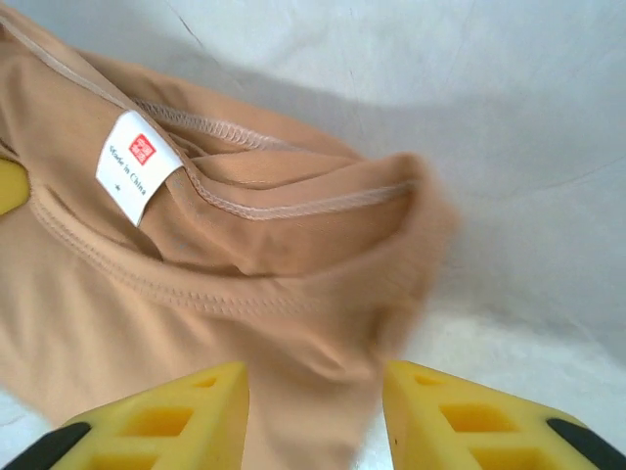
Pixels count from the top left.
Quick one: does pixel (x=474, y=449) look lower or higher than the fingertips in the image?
Lower.
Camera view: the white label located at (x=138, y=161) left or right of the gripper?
Left.
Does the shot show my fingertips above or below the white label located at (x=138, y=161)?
Below.
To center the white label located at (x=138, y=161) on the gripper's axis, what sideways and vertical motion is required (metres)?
Left by 0.062 metres, up by 0.036 metres.
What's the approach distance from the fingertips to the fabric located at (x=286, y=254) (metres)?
Roughly 0.051 metres.
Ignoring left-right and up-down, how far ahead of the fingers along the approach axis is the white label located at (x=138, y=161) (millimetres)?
Roughly 66 millimetres.
